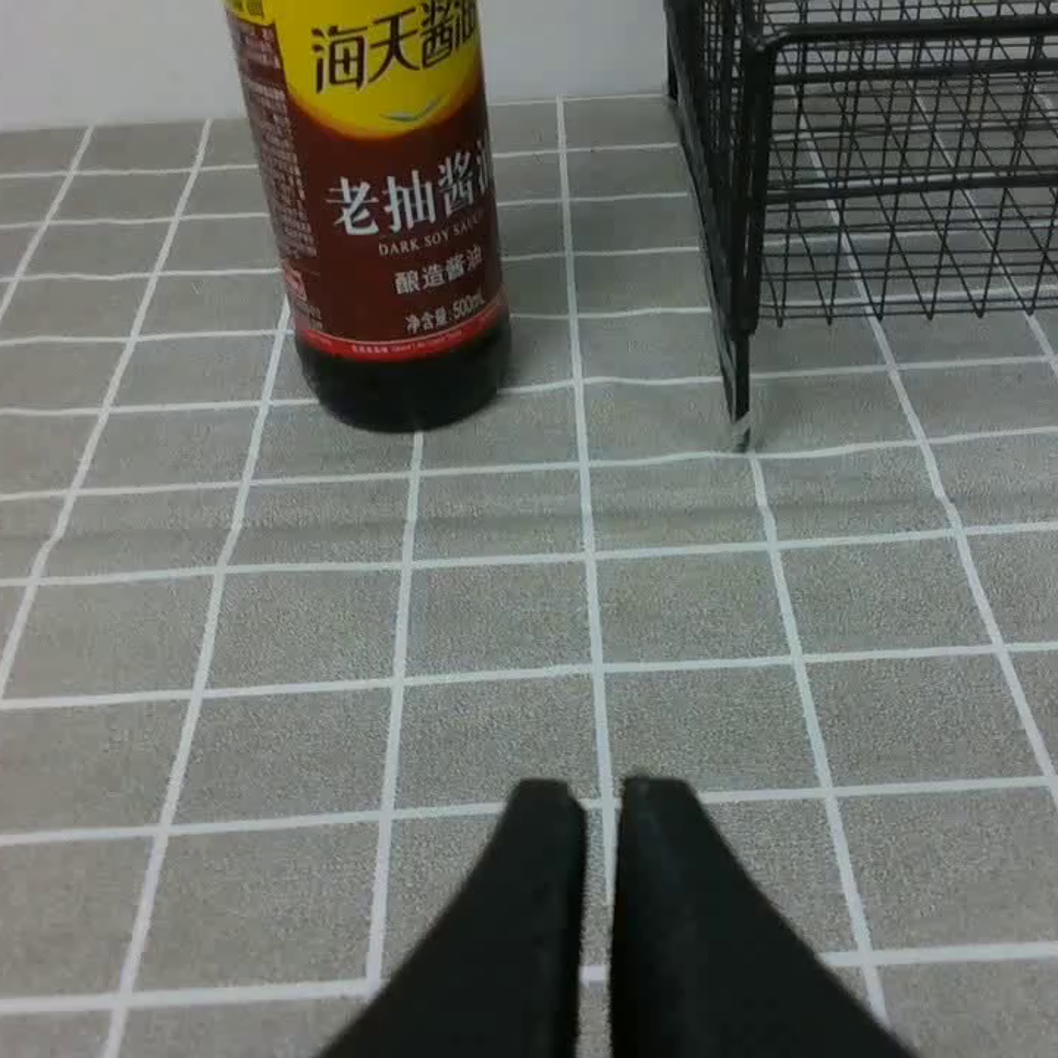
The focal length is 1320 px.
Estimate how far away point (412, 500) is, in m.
0.366
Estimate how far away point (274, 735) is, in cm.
30.4
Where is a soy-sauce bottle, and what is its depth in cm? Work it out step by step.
Location: (391, 249)
Edge pixels: (271, 220), (496, 198)
Span in pixels = sqrt((496 - 271)**2 + (220 - 198)**2) = 226 px
Real span ~ 6.0 cm
Distance = focal length * real span / span in pixels = 1320 * 6.0 / 226 = 35.0 cm
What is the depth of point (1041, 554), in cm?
33.9
